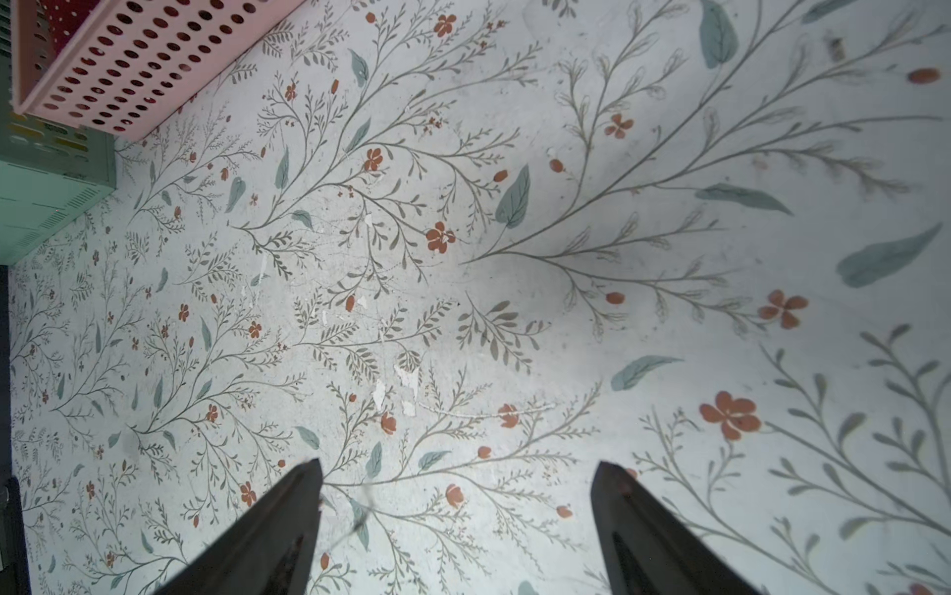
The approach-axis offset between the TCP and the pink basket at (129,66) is 10.4 inches.
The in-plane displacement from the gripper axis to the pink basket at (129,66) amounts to 11.2 inches left and 4.8 inches up.
